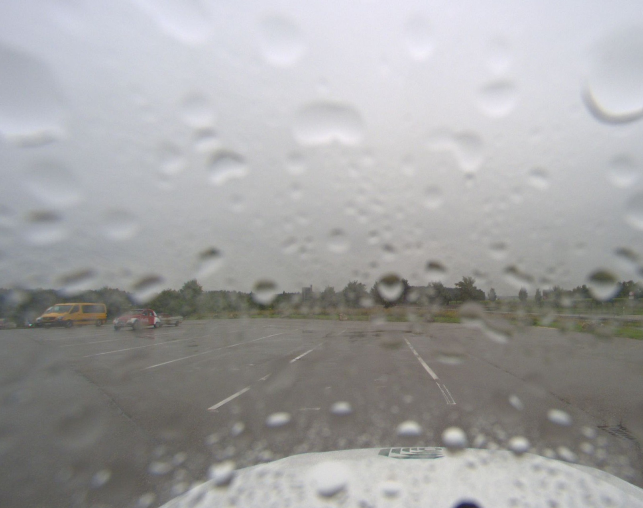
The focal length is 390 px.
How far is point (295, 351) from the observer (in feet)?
44.2

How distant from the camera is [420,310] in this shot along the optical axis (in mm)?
41487

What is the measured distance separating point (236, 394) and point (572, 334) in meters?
14.3

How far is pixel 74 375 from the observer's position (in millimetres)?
10468

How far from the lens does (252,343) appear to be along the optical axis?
56.6 ft

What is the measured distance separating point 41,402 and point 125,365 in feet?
14.2

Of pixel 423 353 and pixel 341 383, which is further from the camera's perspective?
pixel 423 353

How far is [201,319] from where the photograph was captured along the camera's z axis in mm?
68743

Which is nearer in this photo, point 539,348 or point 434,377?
point 434,377

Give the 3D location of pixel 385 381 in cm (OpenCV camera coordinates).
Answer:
(127, 246, 730)

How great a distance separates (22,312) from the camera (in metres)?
57.6

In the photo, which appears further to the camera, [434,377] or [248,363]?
[248,363]

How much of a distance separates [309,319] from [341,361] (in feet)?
108

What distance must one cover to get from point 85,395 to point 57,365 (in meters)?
5.58

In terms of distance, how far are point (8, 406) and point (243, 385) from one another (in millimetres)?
3485

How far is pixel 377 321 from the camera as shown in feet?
111

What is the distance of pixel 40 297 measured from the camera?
5917 centimetres

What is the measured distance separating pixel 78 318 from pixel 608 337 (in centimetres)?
4341

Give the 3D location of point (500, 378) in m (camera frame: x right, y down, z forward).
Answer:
(3.51, 2.40, 6.89)

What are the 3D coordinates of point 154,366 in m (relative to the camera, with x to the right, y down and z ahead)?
(-4.30, 3.00, 11.21)

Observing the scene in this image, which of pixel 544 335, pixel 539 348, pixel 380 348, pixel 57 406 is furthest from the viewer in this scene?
pixel 544 335

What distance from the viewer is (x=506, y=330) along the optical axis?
18.4 meters

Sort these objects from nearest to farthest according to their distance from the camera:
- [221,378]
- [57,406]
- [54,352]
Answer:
1. [57,406]
2. [221,378]
3. [54,352]
